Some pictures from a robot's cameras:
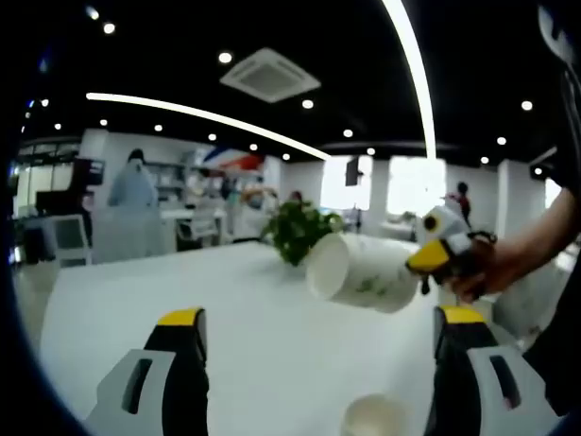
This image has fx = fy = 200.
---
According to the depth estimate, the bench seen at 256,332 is 1.4 feet from the camera.
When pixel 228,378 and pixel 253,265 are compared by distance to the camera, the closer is pixel 228,378.
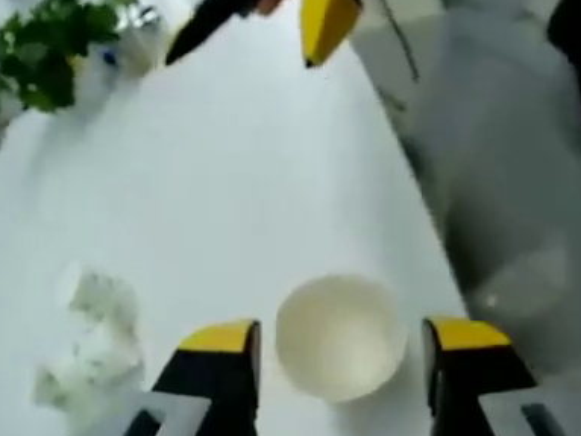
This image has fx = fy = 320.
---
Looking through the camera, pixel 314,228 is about 1.0 feet away.
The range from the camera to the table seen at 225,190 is 1.2 feet.
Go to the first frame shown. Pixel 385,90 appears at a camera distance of 8.0 feet.
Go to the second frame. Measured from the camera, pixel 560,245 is 0.6 feet away.
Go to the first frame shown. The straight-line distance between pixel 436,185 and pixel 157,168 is 22.7 feet.
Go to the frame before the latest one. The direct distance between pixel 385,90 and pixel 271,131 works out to 8.6 feet.
